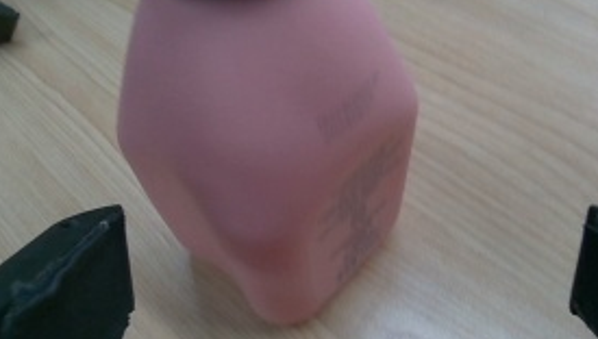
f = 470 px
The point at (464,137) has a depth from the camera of 20.6 centimeters.
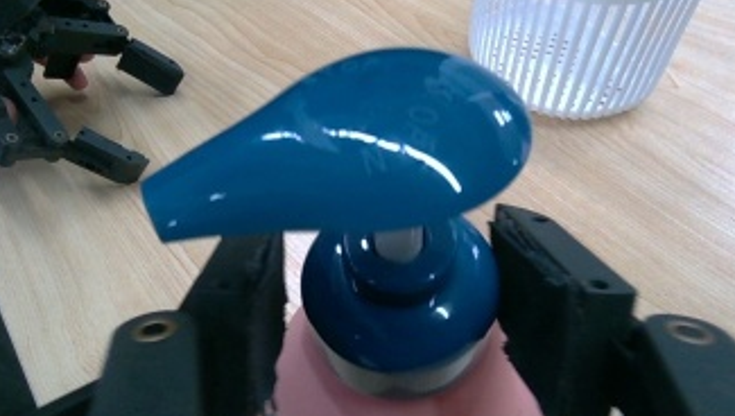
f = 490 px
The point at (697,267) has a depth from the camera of 23.3 centimeters.
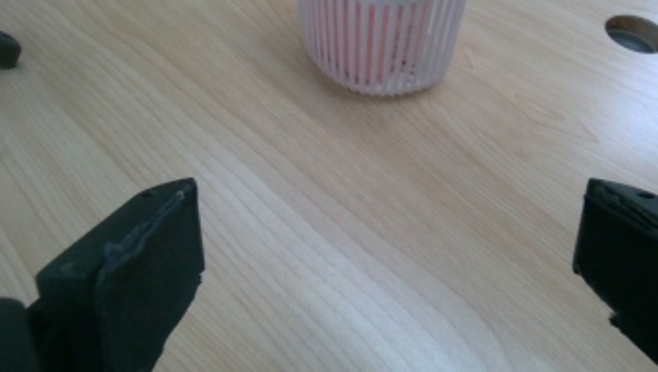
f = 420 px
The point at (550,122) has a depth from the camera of 27.2 centimeters.
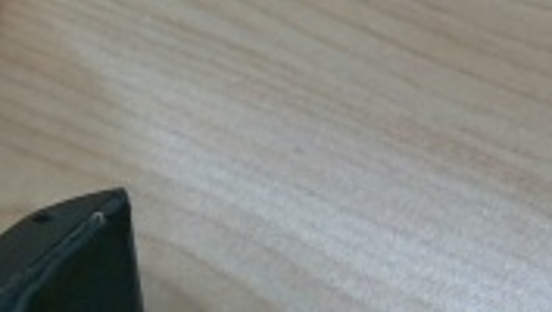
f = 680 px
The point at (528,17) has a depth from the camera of 11.5 centimeters.
